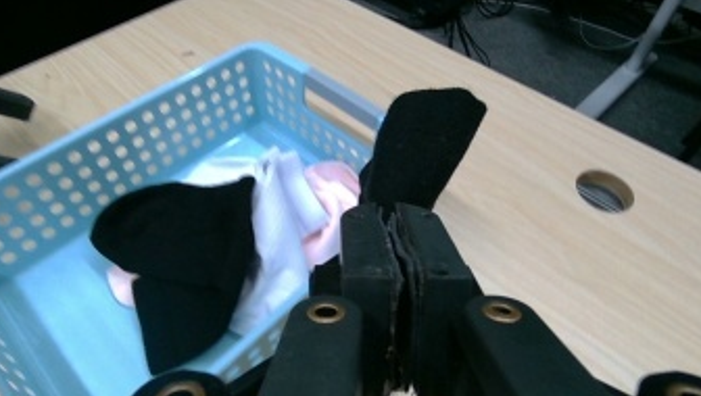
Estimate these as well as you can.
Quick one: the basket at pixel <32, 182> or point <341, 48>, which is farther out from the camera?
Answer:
point <341, 48>
